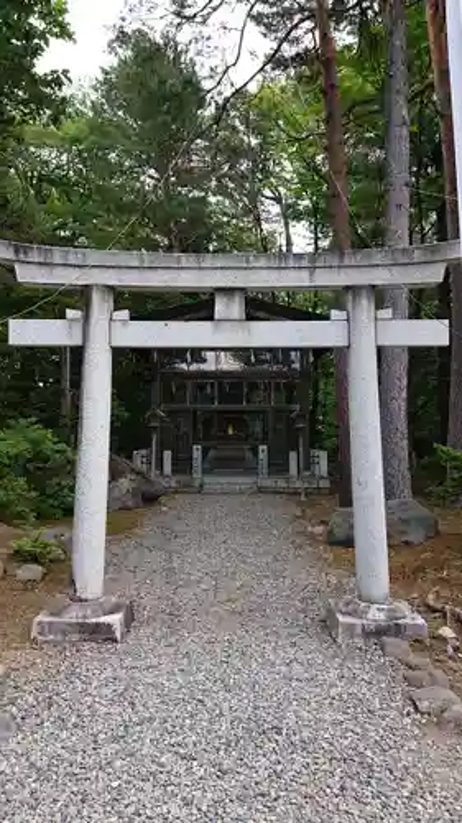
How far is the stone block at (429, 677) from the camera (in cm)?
397.5
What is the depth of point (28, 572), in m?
6.09
